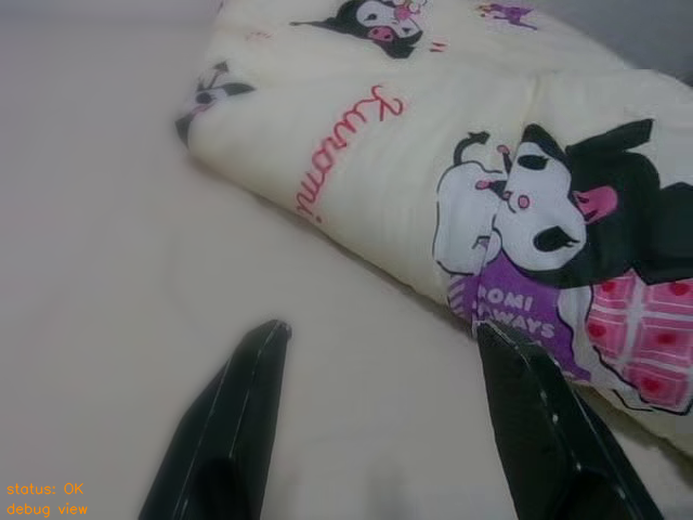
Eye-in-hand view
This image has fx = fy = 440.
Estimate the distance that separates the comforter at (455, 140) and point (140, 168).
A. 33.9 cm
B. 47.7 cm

A

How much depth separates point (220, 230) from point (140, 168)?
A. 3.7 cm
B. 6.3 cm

B

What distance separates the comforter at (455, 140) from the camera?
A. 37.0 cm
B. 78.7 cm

A

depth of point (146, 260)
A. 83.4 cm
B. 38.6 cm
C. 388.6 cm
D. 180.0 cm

B

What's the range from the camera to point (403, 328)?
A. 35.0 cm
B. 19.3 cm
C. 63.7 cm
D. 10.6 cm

A

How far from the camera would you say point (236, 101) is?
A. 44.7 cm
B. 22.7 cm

A

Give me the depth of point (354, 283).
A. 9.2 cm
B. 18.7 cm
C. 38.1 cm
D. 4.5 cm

C

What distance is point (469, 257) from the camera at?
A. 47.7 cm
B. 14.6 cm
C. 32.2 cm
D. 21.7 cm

C

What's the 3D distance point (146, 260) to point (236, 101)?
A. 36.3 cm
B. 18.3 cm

B

